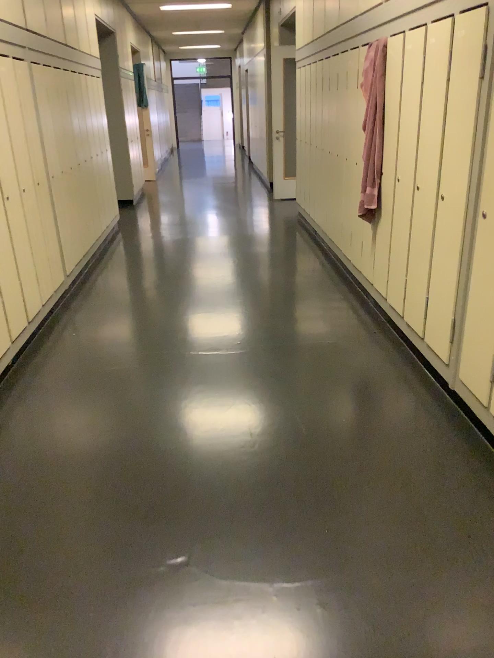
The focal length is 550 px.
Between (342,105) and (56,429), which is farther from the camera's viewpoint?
(342,105)

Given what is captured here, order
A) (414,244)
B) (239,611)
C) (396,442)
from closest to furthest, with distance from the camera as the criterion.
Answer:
(239,611)
(396,442)
(414,244)

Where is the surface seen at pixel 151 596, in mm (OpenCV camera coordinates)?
(-298, 872, 1737)

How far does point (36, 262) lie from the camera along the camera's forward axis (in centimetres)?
364

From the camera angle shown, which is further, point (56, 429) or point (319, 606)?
point (56, 429)

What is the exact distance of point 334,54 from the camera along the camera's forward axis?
15.0ft

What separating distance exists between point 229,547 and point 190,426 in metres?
0.82

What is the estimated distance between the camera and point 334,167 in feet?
15.7

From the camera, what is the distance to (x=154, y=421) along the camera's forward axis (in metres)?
2.69

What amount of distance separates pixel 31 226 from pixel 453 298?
2625mm

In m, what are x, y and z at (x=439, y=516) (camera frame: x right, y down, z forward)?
(0.71, 0.72, 2.01)

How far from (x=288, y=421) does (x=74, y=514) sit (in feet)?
3.44

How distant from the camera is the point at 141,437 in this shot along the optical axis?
257cm

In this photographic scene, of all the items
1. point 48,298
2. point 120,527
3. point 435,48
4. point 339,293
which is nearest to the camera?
point 120,527

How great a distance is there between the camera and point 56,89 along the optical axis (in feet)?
14.8

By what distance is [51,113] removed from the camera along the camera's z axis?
4293mm

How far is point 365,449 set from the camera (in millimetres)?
2400

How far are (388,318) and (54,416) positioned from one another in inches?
86.1

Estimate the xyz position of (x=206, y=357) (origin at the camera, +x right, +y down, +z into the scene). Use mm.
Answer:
(-245, 217, 3348)

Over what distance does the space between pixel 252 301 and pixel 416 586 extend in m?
2.76

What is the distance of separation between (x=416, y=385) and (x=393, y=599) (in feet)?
4.54

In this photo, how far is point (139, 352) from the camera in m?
3.44

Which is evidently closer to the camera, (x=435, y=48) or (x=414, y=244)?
(x=435, y=48)
